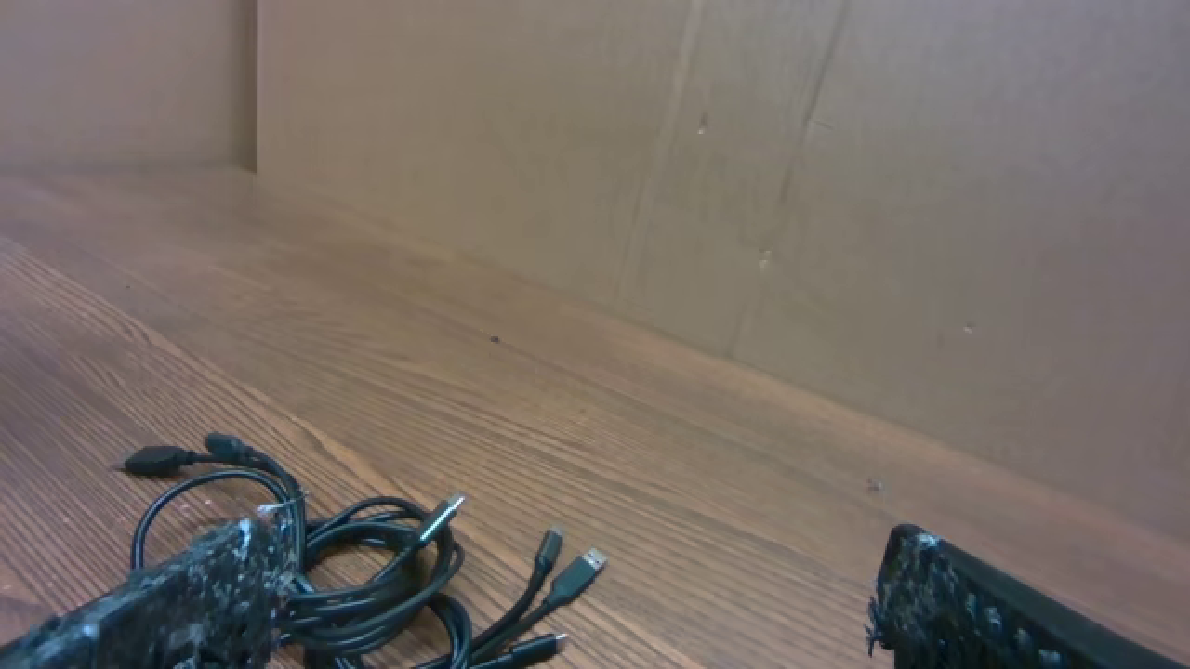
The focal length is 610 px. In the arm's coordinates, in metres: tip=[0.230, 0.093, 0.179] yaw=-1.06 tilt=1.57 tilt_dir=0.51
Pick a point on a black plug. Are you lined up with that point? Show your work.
Black plug: at (158, 461)
Going straight down, the gripper lands: below the picture
Offset right in the picture ~ -0.220 m
Offset up in the picture ~ 0.213 m
Picture right, in the arm's axes = (cos(yaw), sin(yaw)) = (cos(-1.06), sin(-1.06)) = (0.489, -0.872)
Picture up, in the arm's axes = (-sin(yaw), cos(yaw)) = (0.872, 0.489)
Move = offset right * picture right + offset up * picture up = -0.220 * (0.489, -0.872) + 0.213 * (0.872, 0.489) = (0.078, 0.296) m
Goal = tip + move = (0.230, 0.093) + (0.078, 0.296) = (0.308, 0.389) m
Length of the move = sqrt(0.078**2 + 0.296**2) = 0.306 m
Lined up (within 0.02 m)? 0.306 >= 0.02, so no
